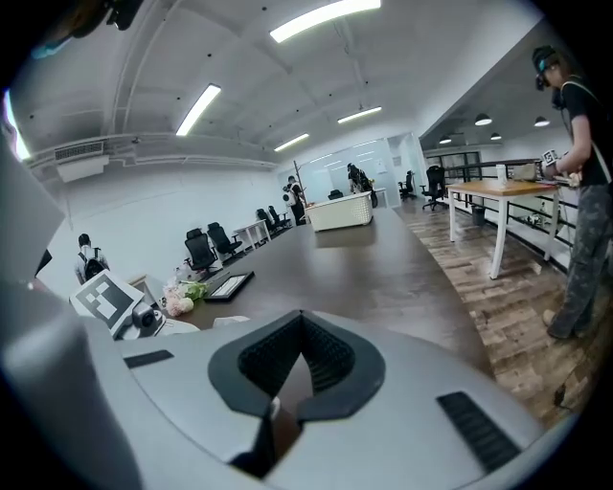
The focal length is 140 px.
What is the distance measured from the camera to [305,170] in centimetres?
509.7

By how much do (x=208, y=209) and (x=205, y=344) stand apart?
14.059 feet

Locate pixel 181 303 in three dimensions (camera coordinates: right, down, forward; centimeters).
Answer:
(-36.5, 18.5, 33.2)

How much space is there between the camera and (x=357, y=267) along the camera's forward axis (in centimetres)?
34.7

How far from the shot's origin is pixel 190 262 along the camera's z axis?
251.7 centimetres

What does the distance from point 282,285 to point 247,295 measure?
101 mm

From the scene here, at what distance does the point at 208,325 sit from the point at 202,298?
0.567 ft

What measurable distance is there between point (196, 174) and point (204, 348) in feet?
15.064

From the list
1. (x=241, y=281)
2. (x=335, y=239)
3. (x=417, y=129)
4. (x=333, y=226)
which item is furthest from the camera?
(x=417, y=129)

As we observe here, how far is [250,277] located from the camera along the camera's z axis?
47.3cm

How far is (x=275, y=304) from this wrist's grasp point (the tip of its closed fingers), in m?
0.218

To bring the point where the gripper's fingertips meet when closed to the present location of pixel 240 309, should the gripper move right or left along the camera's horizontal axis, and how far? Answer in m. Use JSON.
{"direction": "left", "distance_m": 0.145}

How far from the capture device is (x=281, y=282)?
38.6 cm

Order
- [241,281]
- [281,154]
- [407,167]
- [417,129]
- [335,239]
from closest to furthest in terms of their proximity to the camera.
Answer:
[241,281], [335,239], [417,129], [407,167], [281,154]

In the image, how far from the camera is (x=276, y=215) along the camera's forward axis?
5.047 meters

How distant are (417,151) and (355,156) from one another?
196.1 centimetres

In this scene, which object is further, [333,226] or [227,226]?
[227,226]

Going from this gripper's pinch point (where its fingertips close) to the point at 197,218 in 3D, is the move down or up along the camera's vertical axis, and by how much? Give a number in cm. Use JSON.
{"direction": "up", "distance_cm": 62.2}

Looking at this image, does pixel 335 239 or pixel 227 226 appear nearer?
pixel 335 239

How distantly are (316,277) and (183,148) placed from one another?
440.5 centimetres

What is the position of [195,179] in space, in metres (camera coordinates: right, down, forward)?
(-2.879, -1.637, 3.123)

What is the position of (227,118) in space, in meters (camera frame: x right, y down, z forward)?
(-2.044, -3.258, 2.859)

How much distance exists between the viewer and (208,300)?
1.244ft

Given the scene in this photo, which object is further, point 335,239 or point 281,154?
point 281,154

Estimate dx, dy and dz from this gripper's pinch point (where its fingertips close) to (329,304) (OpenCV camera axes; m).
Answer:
(0.053, 0.065, 0.147)

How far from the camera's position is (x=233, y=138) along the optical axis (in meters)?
3.648

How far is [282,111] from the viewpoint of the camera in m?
3.307
